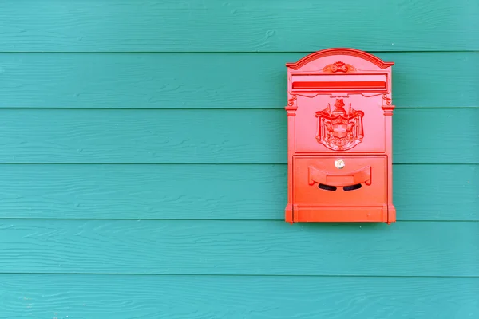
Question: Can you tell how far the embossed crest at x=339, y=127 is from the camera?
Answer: ~112.3 centimeters.

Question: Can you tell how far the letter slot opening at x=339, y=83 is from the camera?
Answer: ~112.1 centimeters.

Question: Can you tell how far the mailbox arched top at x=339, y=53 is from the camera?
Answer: ~112.6 centimeters.

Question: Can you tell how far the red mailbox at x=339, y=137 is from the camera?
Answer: ~112.5 centimeters.

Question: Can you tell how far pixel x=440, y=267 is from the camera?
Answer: ~116.8 centimeters.

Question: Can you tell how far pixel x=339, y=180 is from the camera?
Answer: ~111.7 centimeters.

